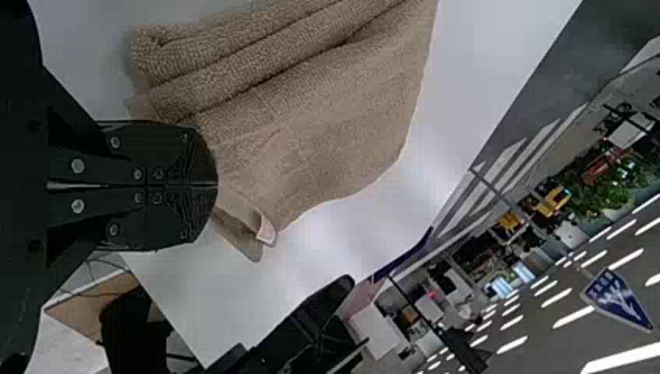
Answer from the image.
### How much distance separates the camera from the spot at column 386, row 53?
23.2 cm.

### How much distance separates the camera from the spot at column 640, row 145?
797.2 cm.

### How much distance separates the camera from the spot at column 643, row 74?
608.5 cm.

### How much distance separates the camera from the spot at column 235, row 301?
47.4 cm.

